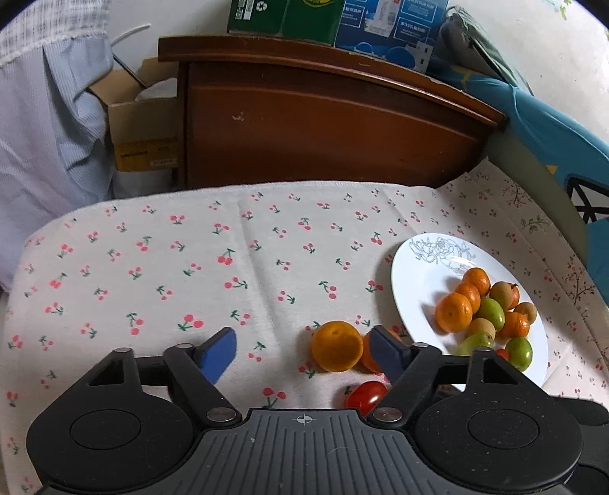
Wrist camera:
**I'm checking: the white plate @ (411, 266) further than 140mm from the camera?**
yes

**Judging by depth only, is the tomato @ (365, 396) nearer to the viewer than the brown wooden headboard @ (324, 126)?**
yes

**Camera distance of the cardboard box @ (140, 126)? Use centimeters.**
36.7cm

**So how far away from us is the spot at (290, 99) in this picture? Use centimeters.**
29.0cm

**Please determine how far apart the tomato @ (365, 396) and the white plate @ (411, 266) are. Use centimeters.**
14.3cm

